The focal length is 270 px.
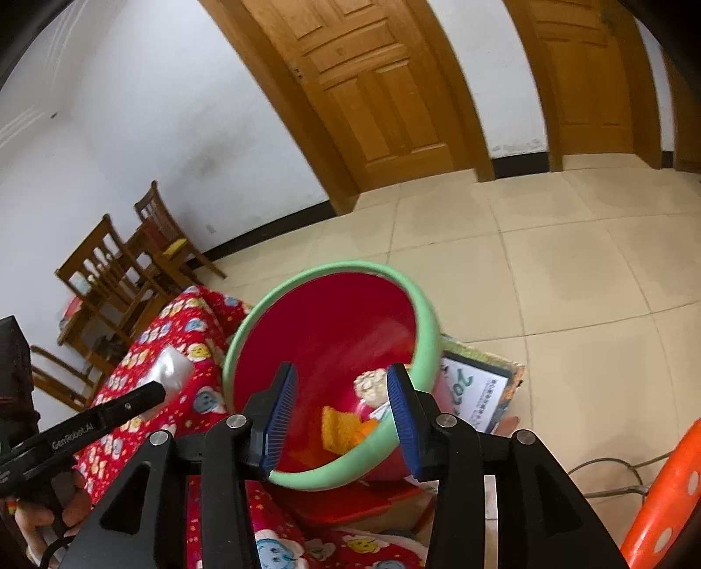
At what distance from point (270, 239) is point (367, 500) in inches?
75.84

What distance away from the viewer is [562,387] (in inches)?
19.44

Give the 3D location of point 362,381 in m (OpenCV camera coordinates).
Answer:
(0.030, 0.135, 0.436)

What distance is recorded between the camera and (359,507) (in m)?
0.225

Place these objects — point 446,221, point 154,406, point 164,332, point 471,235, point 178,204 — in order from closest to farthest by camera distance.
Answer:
1. point 154,406
2. point 164,332
3. point 471,235
4. point 446,221
5. point 178,204

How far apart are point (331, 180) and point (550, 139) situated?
128.4 cm

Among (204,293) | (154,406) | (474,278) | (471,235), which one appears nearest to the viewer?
(154,406)

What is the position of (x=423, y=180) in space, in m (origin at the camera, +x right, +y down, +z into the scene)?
(0.488, -0.732, 1.503)

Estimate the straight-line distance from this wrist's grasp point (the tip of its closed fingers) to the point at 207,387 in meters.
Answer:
0.185

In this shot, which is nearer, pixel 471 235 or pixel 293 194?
pixel 471 235

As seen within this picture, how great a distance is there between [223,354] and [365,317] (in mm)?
200

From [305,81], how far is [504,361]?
1687mm

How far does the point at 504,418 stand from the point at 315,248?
127.8cm

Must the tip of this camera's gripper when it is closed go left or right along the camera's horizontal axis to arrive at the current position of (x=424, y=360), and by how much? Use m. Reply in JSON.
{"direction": "right", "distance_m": 0.053}

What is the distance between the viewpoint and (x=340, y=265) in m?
0.308

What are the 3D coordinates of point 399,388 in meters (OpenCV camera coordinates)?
(0.021, 0.034, 0.097)

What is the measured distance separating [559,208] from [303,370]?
47.66 inches

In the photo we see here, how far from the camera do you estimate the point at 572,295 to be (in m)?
0.624

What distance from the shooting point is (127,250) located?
1038mm

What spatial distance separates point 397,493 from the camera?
0.977 feet

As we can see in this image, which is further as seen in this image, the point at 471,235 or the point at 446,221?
the point at 446,221

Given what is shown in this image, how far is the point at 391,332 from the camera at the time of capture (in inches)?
14.32

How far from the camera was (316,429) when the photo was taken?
379 millimetres

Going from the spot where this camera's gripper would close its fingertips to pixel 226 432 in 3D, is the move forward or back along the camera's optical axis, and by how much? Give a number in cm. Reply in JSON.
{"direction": "back", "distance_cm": 6.0}

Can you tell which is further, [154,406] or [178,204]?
[178,204]

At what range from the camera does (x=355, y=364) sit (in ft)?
1.399

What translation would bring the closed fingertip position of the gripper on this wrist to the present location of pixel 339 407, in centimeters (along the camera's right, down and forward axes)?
(-0.9, 14.2, 29.6)
